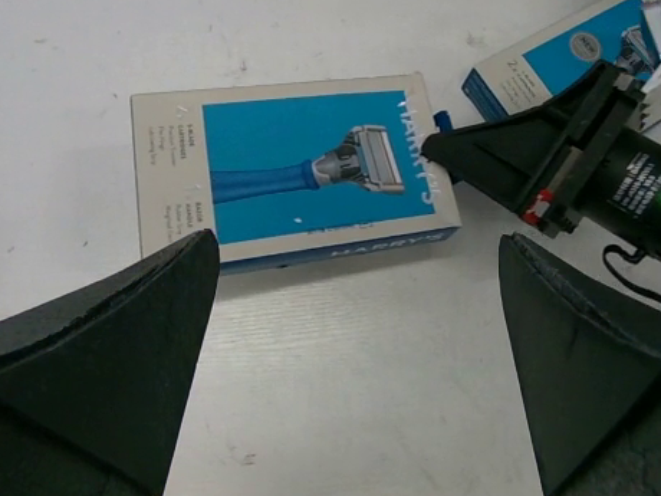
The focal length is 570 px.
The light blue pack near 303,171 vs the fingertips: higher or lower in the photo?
Higher.

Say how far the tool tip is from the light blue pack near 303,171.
206 millimeters.

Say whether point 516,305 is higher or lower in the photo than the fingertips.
Lower.

